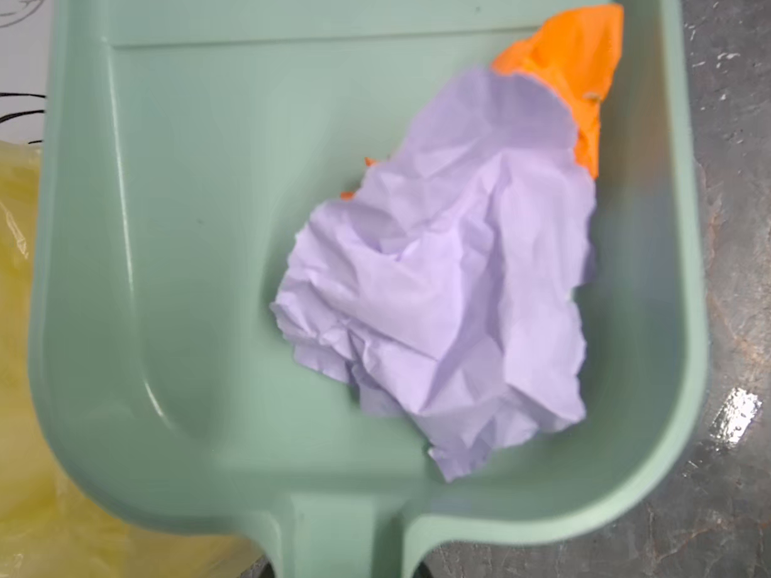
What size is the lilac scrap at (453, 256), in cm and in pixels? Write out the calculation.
Physical size ≈ 6.7 cm
Opposite edges: (370, 168), (579, 389)
Size in pixels = √((579 − 370)² + (389 − 168)²) = 304 px
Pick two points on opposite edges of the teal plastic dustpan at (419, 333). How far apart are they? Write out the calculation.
Physical size ≈ 13.4 cm
Opposite edges: (30, 339), (706, 329)
Size in pixels = √((706 − 30)² + (339 − 329)²) = 676 px
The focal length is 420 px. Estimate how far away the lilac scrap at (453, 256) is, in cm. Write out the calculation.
Distance from the camera = focal length × physical size ÷ size in pixels = 420 × 6.7 ÷ 304 = 9.3 cm
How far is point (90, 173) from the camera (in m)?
0.109
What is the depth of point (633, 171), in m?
0.091
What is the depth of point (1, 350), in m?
0.233
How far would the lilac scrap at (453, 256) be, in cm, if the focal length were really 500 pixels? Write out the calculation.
Distance from the camera = focal length × physical size ÷ size in pixels = 500 × 6.7 ÷ 304 = 11.0 cm
